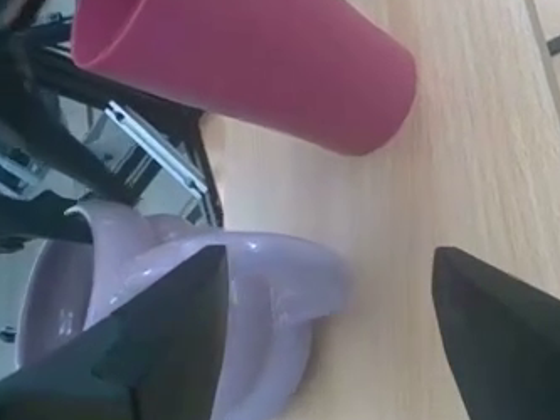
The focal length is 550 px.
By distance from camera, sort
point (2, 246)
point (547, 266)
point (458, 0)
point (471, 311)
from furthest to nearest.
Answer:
point (458, 0), point (2, 246), point (547, 266), point (471, 311)

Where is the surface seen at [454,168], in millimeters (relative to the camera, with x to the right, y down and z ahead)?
(70, -17, 218)

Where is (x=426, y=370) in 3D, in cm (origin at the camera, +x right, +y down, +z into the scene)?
(5.5, 6.0, 20.7)

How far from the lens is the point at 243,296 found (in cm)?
18.4

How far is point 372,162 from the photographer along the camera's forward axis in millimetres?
252

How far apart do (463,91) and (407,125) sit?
0.03 metres

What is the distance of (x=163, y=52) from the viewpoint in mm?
175

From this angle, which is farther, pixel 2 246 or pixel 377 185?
pixel 377 185

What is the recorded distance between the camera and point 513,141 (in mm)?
201

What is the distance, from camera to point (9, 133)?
0.20m

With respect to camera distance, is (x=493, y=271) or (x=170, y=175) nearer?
(x=493, y=271)

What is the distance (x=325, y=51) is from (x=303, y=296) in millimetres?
92

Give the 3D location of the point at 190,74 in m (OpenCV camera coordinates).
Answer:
(-0.031, -0.047, 0.187)

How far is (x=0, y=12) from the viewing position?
19.8cm

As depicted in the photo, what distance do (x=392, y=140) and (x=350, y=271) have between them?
0.202ft

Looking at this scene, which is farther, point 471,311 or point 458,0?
point 458,0

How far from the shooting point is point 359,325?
0.772 feet

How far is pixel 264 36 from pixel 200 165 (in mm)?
478

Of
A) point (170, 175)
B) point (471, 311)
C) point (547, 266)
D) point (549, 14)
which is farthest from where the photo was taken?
point (170, 175)

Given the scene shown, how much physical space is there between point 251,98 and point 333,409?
133 millimetres

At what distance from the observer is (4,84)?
0.20 meters

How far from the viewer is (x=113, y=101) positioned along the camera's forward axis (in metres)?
0.59

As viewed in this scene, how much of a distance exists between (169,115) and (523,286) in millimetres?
602
